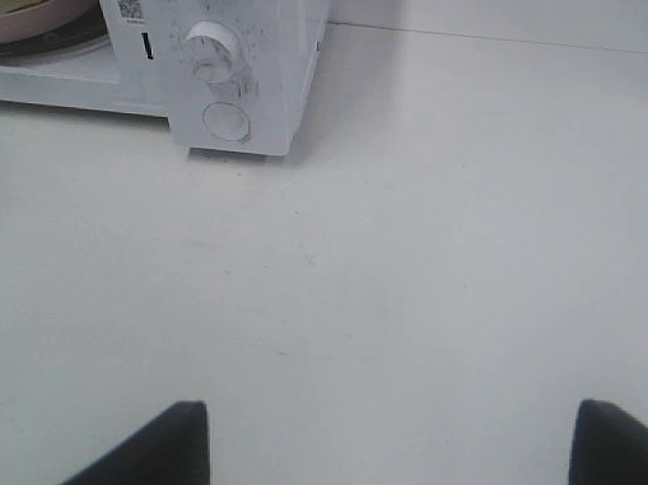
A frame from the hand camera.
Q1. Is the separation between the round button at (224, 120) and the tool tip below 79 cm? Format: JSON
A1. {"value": true}

